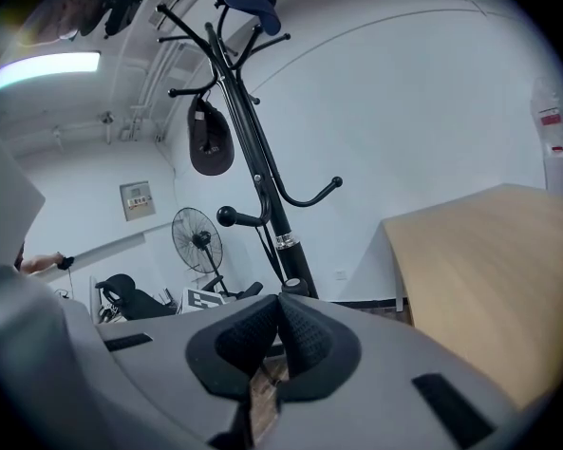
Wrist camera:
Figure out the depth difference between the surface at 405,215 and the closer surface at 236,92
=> Around 56.3 centimetres.
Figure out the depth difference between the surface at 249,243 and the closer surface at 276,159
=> Around 47.2 centimetres.
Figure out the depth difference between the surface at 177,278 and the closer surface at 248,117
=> Around 174.3 centimetres.
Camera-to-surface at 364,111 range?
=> Around 76.6 centimetres.
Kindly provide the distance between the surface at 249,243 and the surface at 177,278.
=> Around 154.3 centimetres.
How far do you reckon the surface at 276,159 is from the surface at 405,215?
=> Around 107.5 centimetres.
